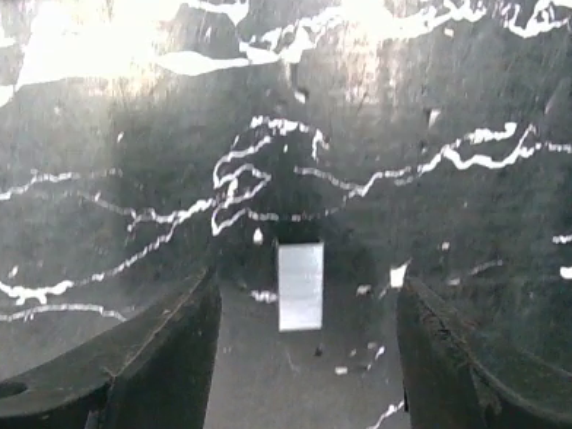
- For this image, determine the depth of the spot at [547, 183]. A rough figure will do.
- 164 mm
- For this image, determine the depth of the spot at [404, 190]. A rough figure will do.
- 159 mm
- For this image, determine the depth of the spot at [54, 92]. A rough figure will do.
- 142 mm
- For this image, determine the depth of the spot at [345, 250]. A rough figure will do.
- 163 mm
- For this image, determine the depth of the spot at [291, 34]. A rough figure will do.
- 144 mm
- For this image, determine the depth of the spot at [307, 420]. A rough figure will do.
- 177 mm
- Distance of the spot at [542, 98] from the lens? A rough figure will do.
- 156 mm
